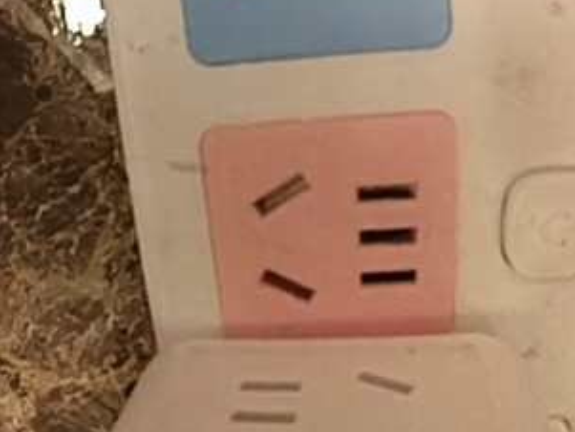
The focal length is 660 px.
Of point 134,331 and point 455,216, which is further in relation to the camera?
point 134,331

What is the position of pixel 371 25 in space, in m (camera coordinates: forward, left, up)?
(0.079, -0.011, 0.023)

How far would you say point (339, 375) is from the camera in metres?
0.09

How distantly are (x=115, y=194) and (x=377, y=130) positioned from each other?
0.194 ft

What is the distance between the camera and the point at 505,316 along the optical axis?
0.09 meters

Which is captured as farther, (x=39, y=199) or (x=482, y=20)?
(x=39, y=199)

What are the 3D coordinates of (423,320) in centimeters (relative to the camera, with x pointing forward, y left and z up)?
(9.3, -2.0, -1.5)

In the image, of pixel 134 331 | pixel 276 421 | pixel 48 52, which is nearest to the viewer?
pixel 276 421

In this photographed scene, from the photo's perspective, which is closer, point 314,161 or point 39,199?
point 314,161

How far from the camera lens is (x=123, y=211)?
12.3 centimetres

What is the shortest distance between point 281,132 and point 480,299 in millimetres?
37

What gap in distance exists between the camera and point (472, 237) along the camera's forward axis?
0.09 metres

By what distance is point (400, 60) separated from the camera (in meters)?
0.08

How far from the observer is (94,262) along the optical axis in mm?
128

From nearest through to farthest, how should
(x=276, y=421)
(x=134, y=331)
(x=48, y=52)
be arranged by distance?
(x=276, y=421), (x=48, y=52), (x=134, y=331)

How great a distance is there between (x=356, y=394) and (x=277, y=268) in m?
0.02

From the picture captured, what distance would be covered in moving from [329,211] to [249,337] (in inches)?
0.90

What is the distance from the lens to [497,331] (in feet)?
0.30

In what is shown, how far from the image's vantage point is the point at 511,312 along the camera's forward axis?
91 mm

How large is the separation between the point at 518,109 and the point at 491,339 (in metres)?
0.03

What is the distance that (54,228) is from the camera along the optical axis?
0.13 m

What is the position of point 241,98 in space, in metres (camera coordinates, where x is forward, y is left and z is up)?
(0.083, 0.006, 0.015)

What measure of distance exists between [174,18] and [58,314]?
0.08 metres
